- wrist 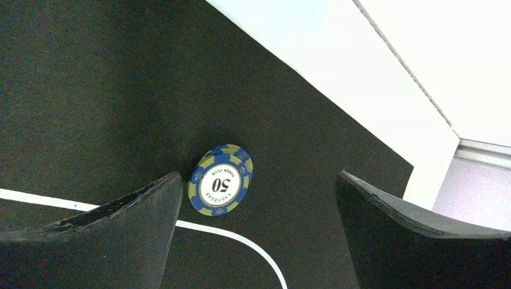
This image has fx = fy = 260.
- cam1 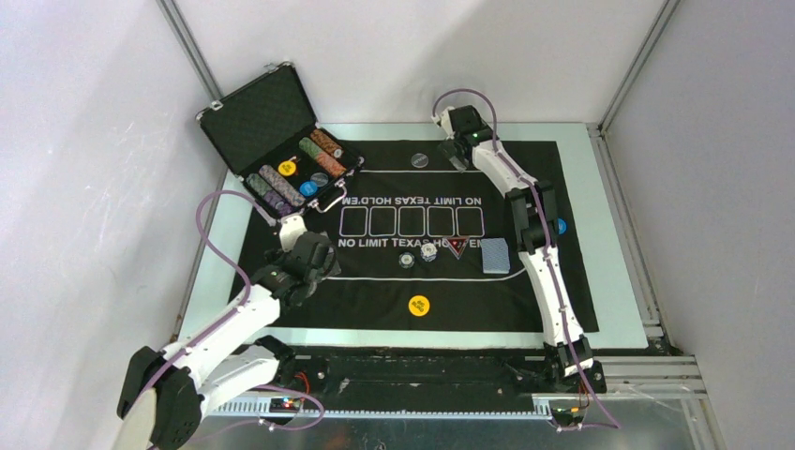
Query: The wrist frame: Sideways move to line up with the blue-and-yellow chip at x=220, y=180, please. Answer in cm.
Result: Left by 2.2 cm
